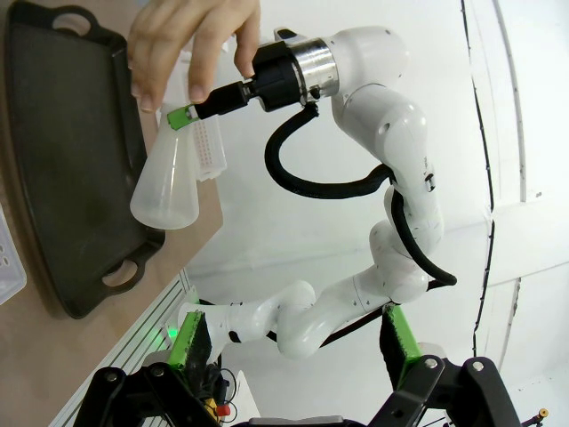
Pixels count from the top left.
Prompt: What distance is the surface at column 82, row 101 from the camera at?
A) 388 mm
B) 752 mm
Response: A

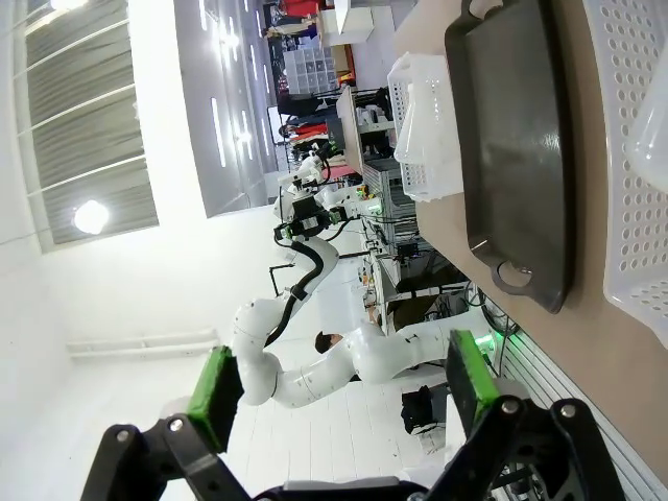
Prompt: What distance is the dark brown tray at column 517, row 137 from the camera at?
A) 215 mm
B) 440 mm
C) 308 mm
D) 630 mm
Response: B

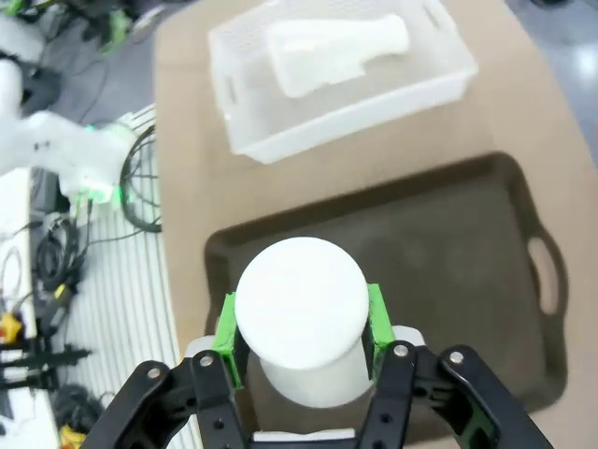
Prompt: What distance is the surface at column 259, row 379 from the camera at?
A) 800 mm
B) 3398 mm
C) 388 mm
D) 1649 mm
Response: C

